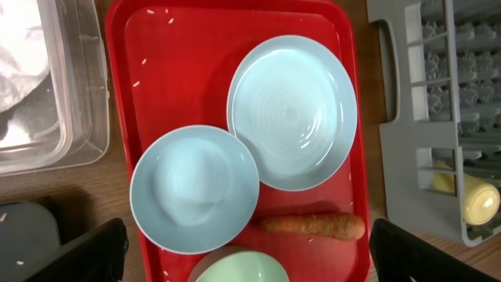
How wide does the hand have to open to take the bowl at (196, 181)? Report lengths in meters. Just the number.
0.117
Estimate, in the real 3D scene, the distance from the carrot at (341, 226) to the bowl at (196, 181). Report lengths in meters. Just the number.
0.192
Let me know the depth of the carrot. Report lengths in meters. Just the number.
0.321
distance from camera to the bowl at (196, 181)? Report lengths in meters. Just the number.
0.277
